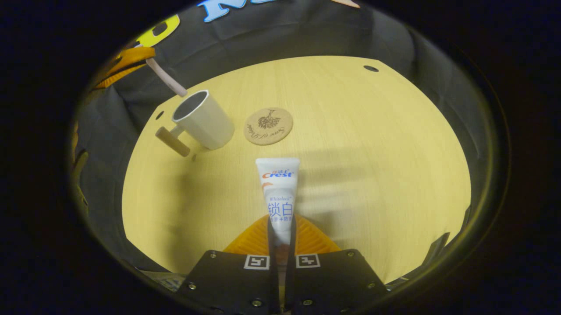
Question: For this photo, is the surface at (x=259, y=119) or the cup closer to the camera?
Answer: The cup.

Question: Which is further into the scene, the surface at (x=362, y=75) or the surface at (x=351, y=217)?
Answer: The surface at (x=362, y=75).

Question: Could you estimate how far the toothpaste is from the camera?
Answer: 0.134 m.

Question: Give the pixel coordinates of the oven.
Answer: No oven visible.

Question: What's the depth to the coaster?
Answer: 0.249 m.

